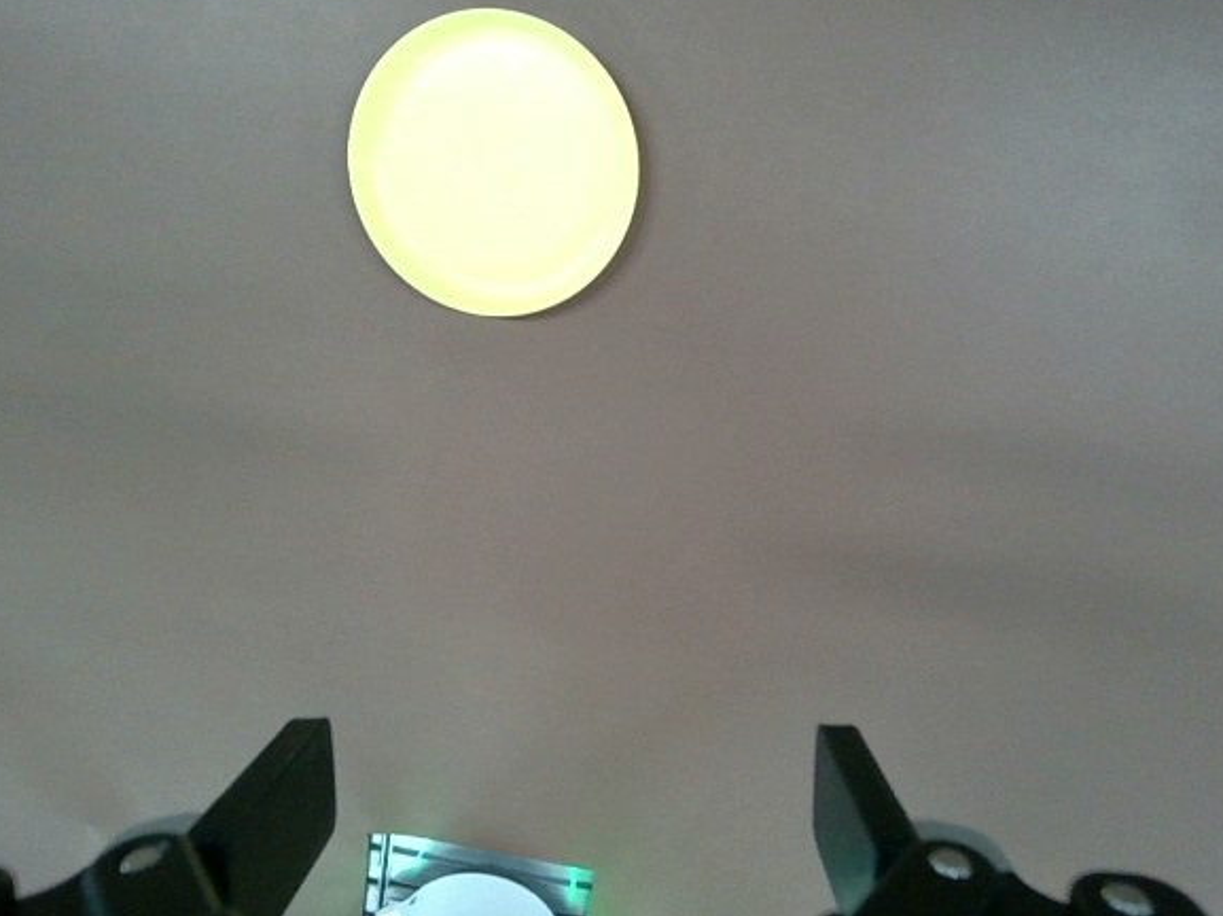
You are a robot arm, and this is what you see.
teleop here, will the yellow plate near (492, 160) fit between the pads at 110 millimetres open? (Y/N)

N.

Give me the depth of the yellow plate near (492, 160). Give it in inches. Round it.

21

